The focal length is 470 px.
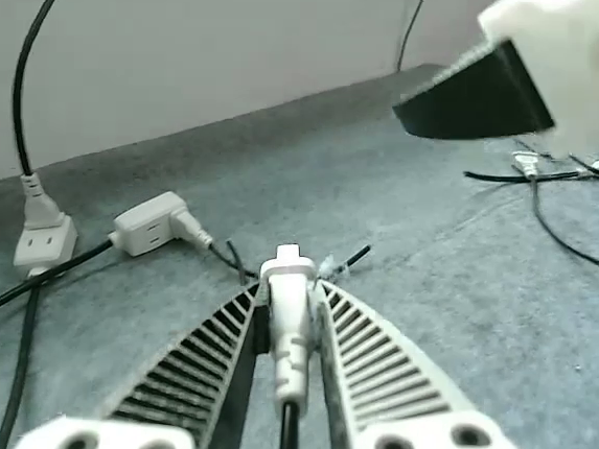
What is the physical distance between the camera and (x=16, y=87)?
0.29m

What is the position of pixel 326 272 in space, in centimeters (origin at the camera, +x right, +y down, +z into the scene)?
(1.9, 3.2, 32.1)

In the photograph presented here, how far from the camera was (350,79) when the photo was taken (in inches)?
25.53

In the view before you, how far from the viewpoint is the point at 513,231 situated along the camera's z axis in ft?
1.18

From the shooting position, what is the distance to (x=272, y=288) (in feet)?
0.43

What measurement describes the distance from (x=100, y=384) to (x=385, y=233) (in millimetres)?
215

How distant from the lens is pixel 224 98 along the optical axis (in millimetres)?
530

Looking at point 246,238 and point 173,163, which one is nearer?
point 246,238

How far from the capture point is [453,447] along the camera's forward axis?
71 millimetres

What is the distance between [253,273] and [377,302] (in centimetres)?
8.4

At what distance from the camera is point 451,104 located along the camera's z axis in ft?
0.40

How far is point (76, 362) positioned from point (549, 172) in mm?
415

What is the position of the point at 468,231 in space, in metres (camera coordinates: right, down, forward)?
(0.129, 0.005, 0.360)

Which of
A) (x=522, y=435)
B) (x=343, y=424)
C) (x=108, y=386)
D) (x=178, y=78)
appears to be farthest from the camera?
(x=178, y=78)

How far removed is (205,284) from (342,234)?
109 mm

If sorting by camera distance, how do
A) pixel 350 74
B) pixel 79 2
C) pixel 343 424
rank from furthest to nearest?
1. pixel 350 74
2. pixel 79 2
3. pixel 343 424

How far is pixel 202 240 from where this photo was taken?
0.33 metres

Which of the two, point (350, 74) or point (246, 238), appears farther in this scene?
point (350, 74)

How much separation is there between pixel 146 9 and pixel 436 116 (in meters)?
0.39

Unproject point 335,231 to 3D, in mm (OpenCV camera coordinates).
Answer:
(27, 5, 360)

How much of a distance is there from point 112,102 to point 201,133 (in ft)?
0.31

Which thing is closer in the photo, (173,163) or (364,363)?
(364,363)

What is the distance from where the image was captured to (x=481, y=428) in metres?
0.07
